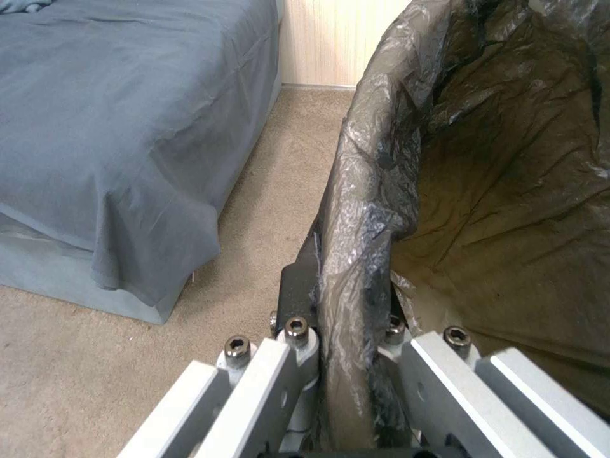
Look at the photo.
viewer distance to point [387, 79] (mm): 130
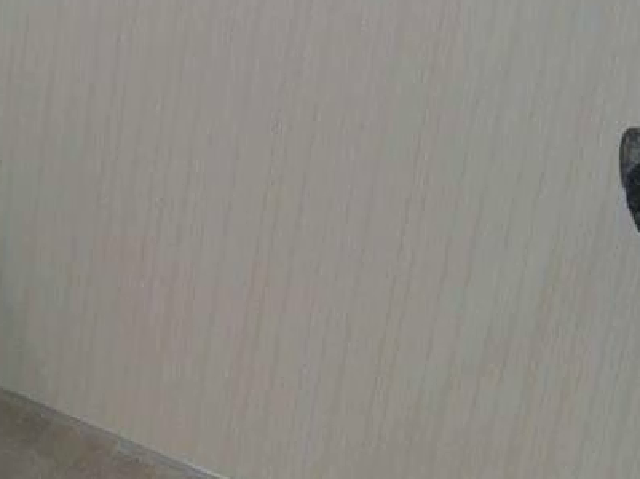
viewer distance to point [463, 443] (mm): 1092
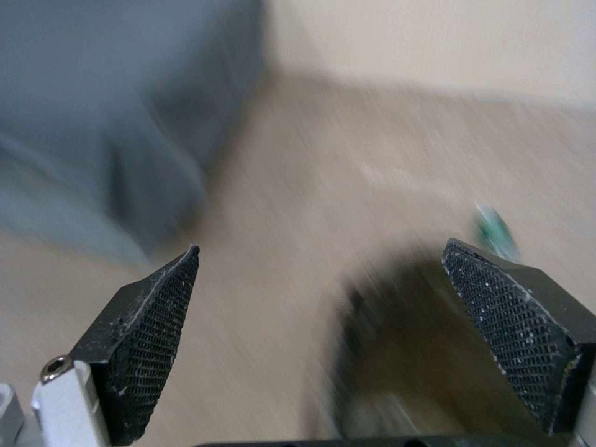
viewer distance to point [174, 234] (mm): 645
